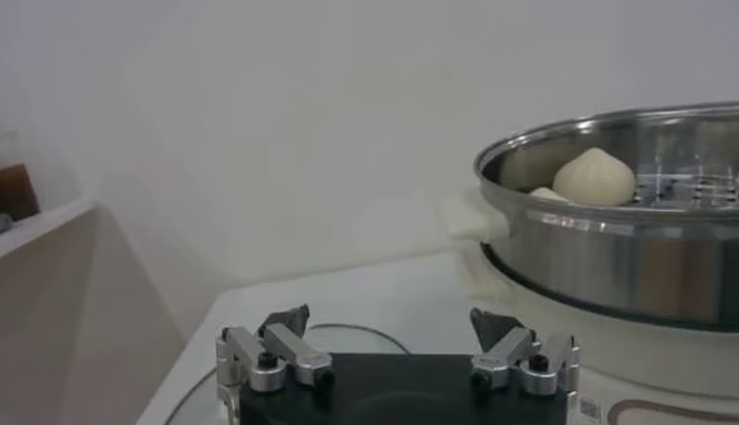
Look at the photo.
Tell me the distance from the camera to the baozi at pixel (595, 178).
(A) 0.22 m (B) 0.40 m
B
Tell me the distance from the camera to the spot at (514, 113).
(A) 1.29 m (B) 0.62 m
B
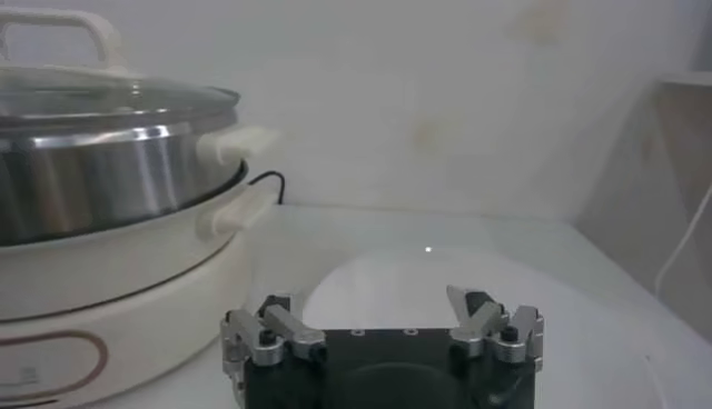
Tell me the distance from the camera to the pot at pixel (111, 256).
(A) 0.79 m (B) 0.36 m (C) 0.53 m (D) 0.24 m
D
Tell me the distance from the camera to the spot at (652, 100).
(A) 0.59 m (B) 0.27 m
A
